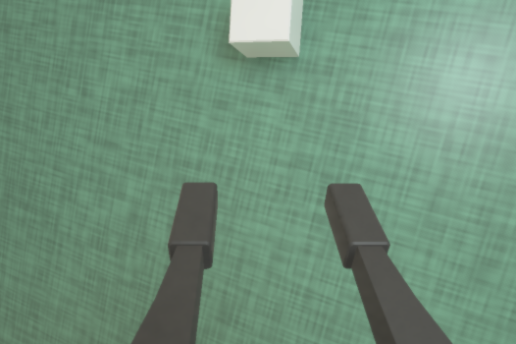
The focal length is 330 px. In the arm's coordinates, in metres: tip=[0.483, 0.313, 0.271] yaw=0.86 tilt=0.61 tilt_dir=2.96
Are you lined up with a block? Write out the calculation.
Block: pixel (266, 16)
Spot straight below the gripper: (331, 160)
Error right in the picture ≈ -0.058 m
Error up in the picture ≈ 0.133 m
Picture right, in the arm's axes = (cos(yaw), sin(yaw)) = (cos(0.86), sin(0.86)) = (0.652, 0.758)
Picture up, in the arm's axes = (-sin(yaw), cos(yaw)) = (-0.758, 0.652)
Move = error right × picture right + error up × picture up = -0.058 × (0.652, 0.758) + 0.133 × (-0.758, 0.652) = (-0.139, 0.043) m
Goal = tip + move = (0.483, 0.313) + (-0.139, 0.043) = (0.344, 0.356) m
Length of the move = √((-0.139)² + 0.043²) = 0.145 m
Lined up (within 0.02 m)? 0.145 ≥ 0.02, so no
